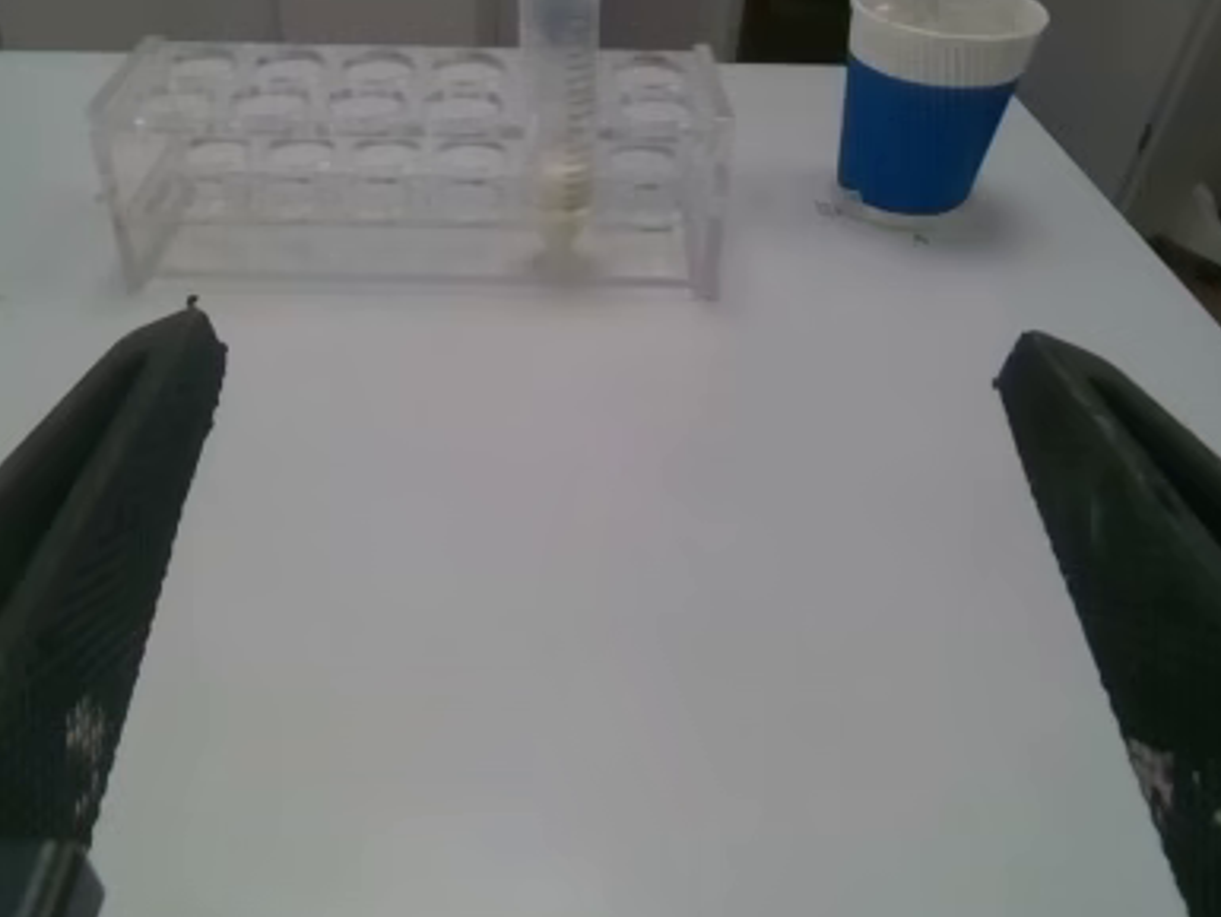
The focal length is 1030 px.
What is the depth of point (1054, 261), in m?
0.439
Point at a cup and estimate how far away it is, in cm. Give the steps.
Location: (946, 30)
Edge pixels: (848, 92), (1003, 106)
Apparent size = √((1003 − 848)² + (106 − 92)²) = 156 px
Actual size ≈ 6.2 cm
Distance from the camera = focal length × actual size ÷ apparent size = 1030 × 6.2 ÷ 156 = 40.9 cm
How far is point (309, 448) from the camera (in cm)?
34.4
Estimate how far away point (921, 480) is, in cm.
33.5
